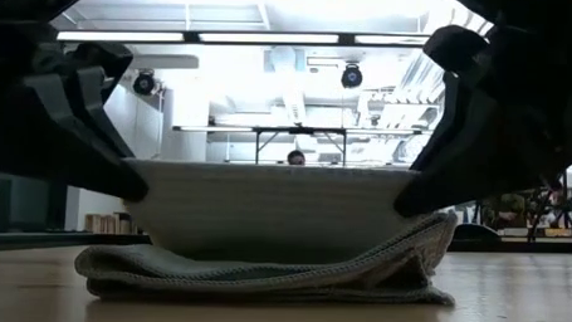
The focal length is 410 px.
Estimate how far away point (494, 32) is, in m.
0.217
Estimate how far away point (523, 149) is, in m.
0.195
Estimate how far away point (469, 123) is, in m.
0.223
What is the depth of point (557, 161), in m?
0.190
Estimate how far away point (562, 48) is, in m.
0.172
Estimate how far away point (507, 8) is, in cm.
16.6
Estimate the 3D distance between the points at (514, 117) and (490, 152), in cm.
3.5
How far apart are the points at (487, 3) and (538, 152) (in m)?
0.069
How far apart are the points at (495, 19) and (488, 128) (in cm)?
6.1
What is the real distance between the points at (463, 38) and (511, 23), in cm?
5.4
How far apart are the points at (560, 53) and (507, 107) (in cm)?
3.1
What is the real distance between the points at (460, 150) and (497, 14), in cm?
6.5
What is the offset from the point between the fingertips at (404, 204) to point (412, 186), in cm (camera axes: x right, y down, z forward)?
0.3, -1.0, -0.8
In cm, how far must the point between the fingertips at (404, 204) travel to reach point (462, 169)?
3.9
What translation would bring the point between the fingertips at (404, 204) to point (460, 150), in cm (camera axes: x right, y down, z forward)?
2.3, -2.8, -2.8
